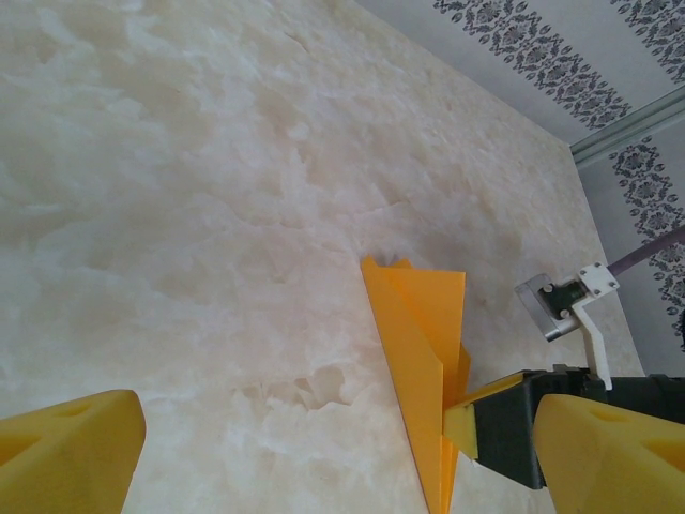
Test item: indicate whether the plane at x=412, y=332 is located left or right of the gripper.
Right.
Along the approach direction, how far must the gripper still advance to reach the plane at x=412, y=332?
About 17.5 cm.
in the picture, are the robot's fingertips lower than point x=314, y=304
Yes.
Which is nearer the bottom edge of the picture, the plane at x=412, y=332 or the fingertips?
The fingertips.
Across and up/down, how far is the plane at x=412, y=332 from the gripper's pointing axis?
Right: 5.2 cm and down: 10.3 cm.
